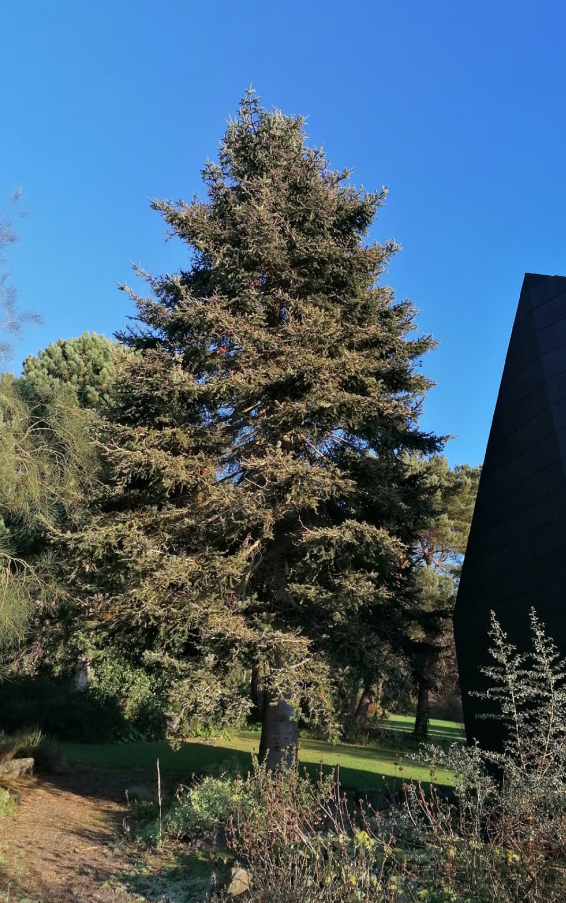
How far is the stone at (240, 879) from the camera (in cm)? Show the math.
Opposite edges: (237, 865), (237, 896)
Physical size ≈ 22.9 cm
Size in pixels = 896 − 865 = 31 px
Focal length ≈ 600 px
Depth = focal length × physical size / size in pixels = 600 × 22.9 / 31 = 443.2 cm
